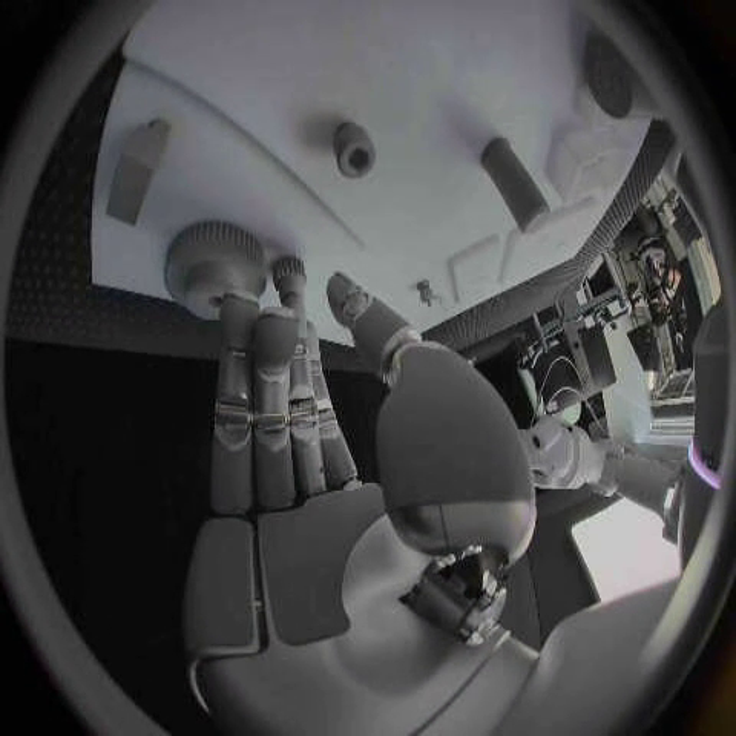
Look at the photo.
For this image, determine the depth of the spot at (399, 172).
7.5 cm
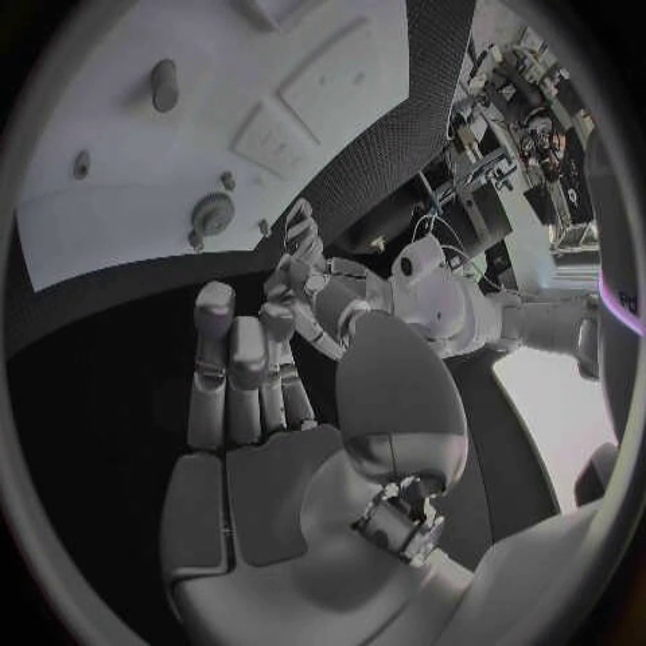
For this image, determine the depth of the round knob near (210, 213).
18.6 cm
